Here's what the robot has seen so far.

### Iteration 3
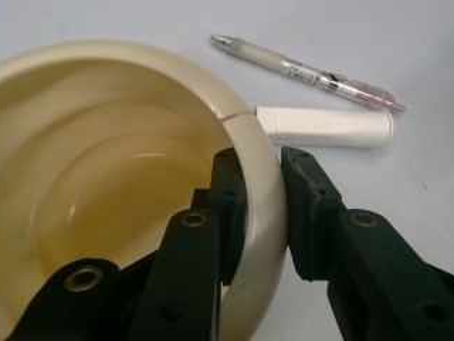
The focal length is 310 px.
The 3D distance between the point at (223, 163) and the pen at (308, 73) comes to 14.9 cm.
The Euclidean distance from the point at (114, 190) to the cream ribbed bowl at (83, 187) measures 1.6 cm.

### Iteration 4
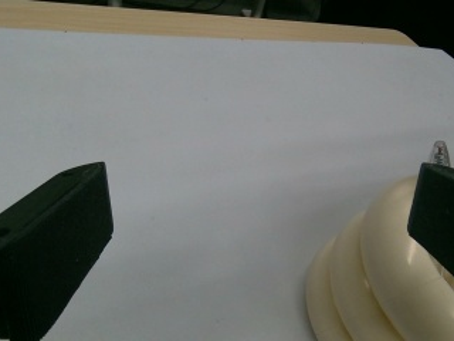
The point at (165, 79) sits 30.6 cm from the camera.
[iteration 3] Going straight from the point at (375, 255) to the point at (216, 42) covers 19.5 cm.
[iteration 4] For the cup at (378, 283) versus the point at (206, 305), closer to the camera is the cup at (378, 283).
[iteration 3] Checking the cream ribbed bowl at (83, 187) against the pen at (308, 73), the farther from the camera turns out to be the pen.
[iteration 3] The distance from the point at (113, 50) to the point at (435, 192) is 22.3 cm.
